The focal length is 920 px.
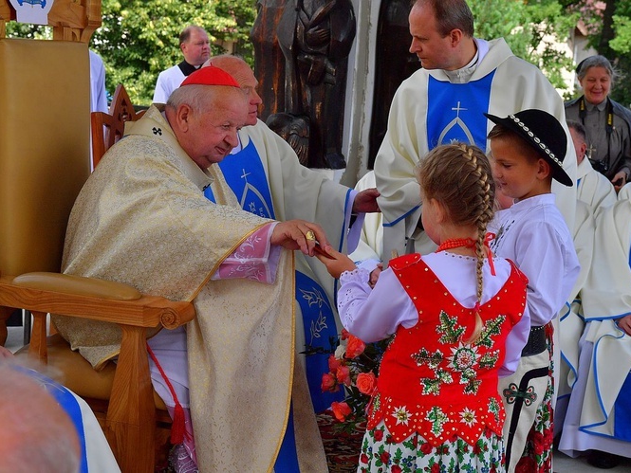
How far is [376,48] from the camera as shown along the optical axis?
5.24m

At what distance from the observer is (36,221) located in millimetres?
3085

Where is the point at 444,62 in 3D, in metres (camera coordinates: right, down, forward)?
(0.51, -0.69, 3.63)

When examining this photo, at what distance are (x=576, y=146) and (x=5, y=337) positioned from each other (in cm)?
317

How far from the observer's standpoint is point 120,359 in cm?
280

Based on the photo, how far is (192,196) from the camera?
9.67 ft

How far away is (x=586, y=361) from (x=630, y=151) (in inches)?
91.5

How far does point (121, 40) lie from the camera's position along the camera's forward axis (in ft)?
57.7

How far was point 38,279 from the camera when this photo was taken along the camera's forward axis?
9.37ft

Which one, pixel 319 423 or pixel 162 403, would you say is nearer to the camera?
pixel 162 403

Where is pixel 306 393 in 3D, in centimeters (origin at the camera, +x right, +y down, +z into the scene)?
(-3, 55, 319)

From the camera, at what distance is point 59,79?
3.19 metres

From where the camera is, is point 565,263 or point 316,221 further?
point 316,221

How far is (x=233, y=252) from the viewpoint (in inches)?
112

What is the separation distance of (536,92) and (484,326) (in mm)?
1729

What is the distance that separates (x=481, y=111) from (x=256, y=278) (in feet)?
4.36

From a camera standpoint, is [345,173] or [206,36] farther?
[206,36]

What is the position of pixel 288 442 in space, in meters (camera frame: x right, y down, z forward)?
(-0.09, 0.71, 3.15)

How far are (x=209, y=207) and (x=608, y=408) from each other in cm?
225

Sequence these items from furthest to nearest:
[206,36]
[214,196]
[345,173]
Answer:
[206,36]
[345,173]
[214,196]

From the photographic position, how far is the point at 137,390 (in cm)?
278

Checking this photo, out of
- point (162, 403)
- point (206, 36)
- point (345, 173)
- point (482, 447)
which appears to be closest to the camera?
point (482, 447)

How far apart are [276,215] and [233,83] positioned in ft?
2.85
